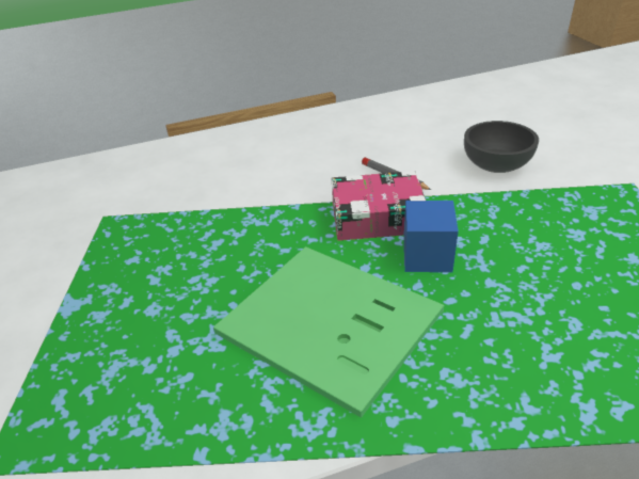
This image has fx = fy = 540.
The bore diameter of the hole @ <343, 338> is 0.4 inches.
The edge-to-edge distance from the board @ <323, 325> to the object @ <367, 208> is 1.3 inches.
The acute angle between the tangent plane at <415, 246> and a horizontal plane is 90°.
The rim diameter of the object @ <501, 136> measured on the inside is 3.0 inches.
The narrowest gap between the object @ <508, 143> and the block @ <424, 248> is 5.0 inches.
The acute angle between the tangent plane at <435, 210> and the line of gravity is 90°.
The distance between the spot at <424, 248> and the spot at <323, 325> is 4.8 inches.
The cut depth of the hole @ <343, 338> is 0.2 inches.
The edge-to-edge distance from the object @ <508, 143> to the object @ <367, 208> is 3.2 inches.
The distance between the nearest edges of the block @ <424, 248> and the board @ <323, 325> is 1.1 inches.
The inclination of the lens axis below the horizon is 38°.
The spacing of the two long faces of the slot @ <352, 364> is 0.3 inches.
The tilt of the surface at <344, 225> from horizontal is 90°.
